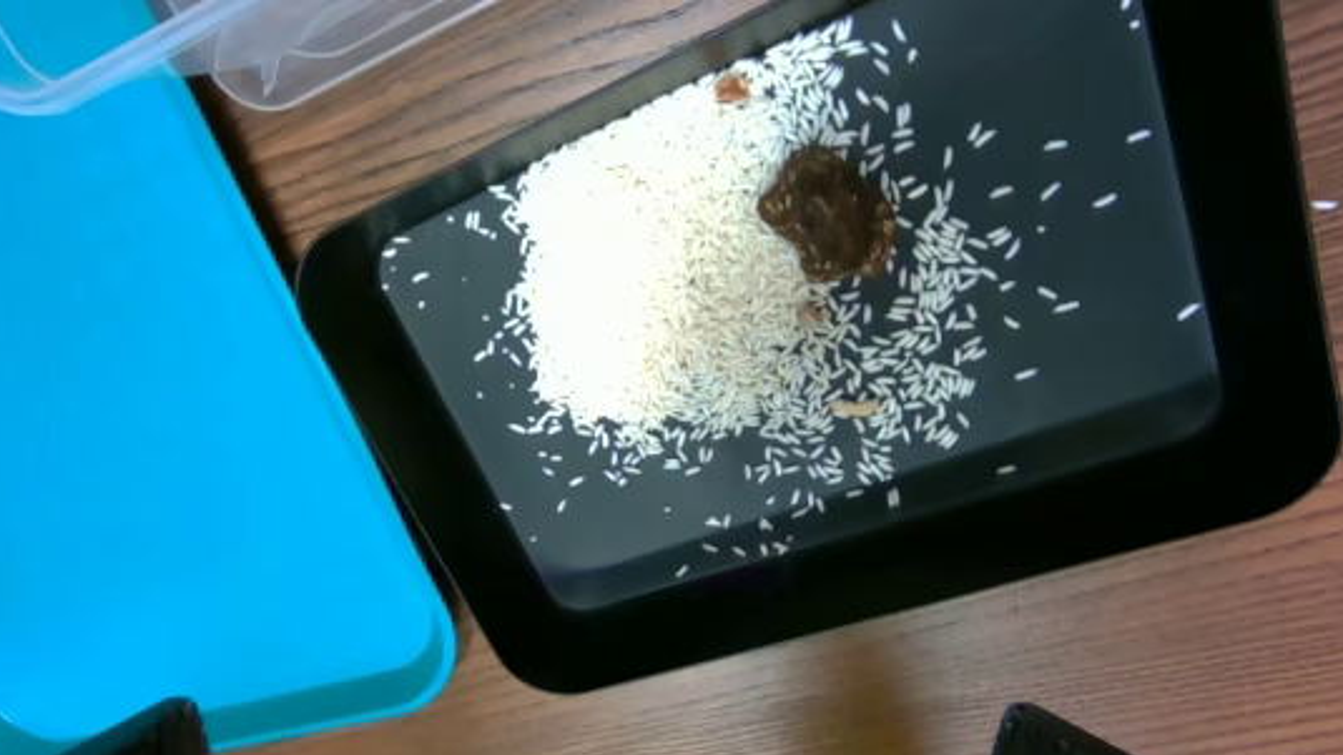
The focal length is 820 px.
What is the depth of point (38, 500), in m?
0.365
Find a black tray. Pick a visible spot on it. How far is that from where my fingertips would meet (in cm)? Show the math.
Where the fingertips would meet: pixel (593, 747), depth ≈ 9.5 cm
Black tray: pixel (1181, 455), depth ≈ 26.7 cm
Forward = object depth - fingertip depth = 26.7 - 9.5 = 17.2 cm
Right of the fingertips ≈ 19.4 cm
Down from the fingertips ≈ -3.2 cm
Total distance = sqrt(forward^2 + right^2 + down^2) = sqrt(17.2^2 + 19.4^2 + (-3.2)^2) = 26.1 cm
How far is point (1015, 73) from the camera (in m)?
0.233
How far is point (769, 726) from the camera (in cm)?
34.5
